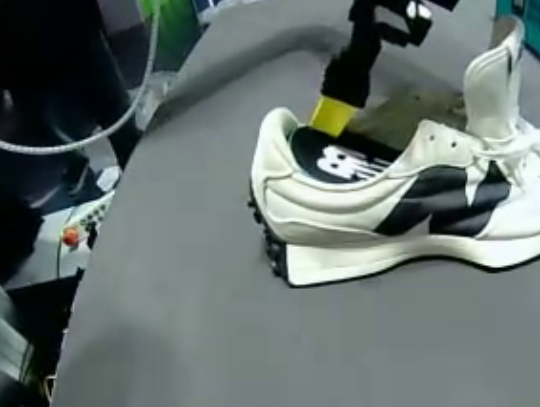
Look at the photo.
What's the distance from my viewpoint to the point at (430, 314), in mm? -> Around 255 millimetres.
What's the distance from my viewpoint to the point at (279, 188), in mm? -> Around 260 millimetres.
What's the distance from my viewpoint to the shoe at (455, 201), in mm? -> Around 247 millimetres.
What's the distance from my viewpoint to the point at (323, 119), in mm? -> Around 263 millimetres.
